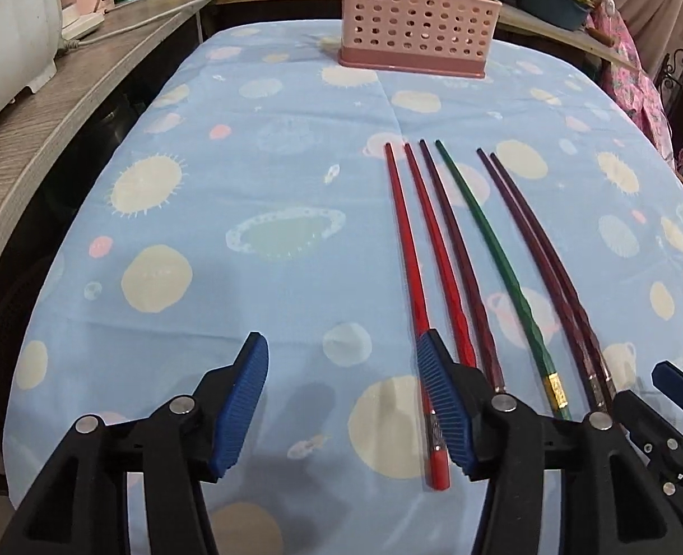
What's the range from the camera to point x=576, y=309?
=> Point x=576, y=309 has a depth from the camera of 0.182 meters.
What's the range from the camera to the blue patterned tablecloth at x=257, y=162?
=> The blue patterned tablecloth at x=257, y=162 has a depth from the camera of 0.242 meters.
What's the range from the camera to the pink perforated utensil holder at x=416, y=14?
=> The pink perforated utensil holder at x=416, y=14 has a depth from the camera of 0.284 meters.
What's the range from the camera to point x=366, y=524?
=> Point x=366, y=524 has a depth from the camera of 0.125 meters.
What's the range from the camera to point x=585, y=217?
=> Point x=585, y=217 has a depth from the camera of 0.230 meters.
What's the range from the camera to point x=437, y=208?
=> Point x=437, y=208 has a depth from the camera of 0.224 meters.
